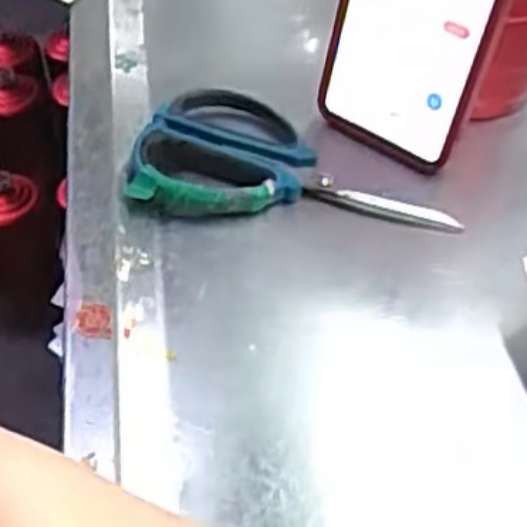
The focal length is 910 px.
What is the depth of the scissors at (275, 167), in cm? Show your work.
Edge pixels: (126, 201), (457, 220)
Physical size across the view: about 16.8 cm
Size in the image = sqrt((457 - 126)^2 + (220 - 201)^2) = 332 px
Distance from the camera = focal length * physical size / size in the image = 910 * 16.8 / 332 = 46.0 cm
